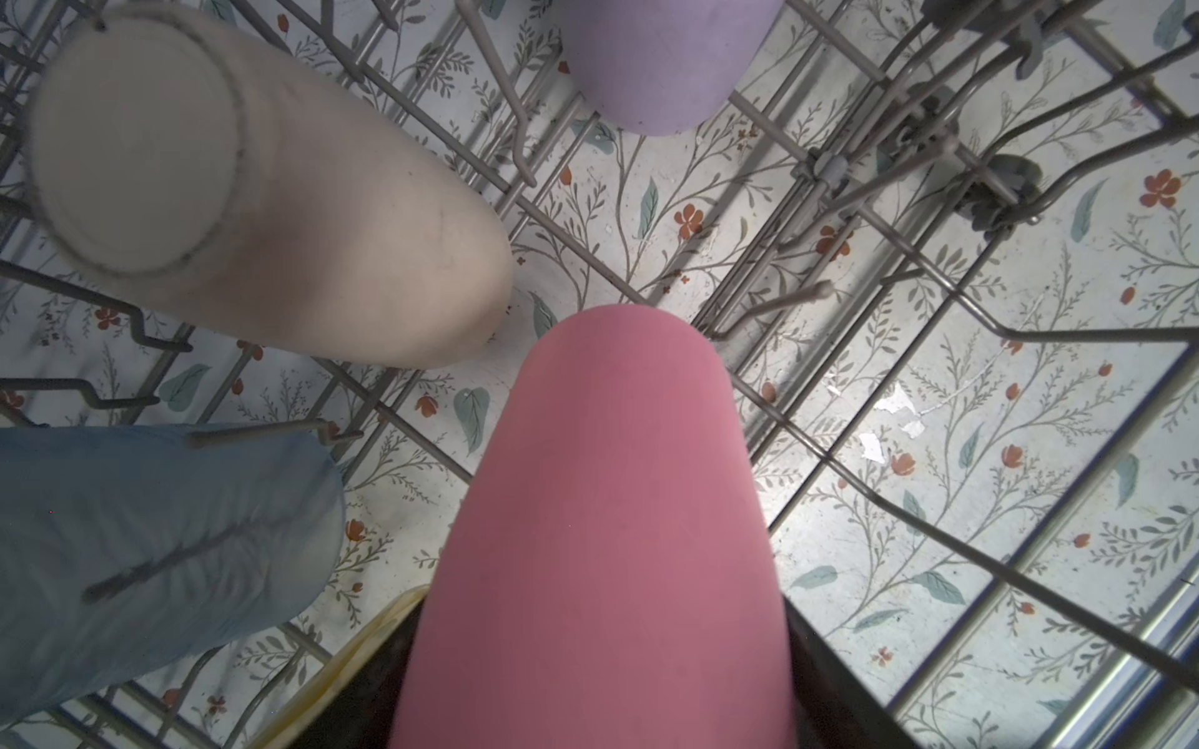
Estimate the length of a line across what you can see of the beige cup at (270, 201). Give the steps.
Real span ≈ 5.8 cm
Edges: (210, 328), (329, 79)
Apparent span = sqrt((329 - 210)^2 + (328 - 79)^2) = 276 px
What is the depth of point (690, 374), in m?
0.102
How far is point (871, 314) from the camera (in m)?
0.219
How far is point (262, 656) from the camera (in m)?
0.239
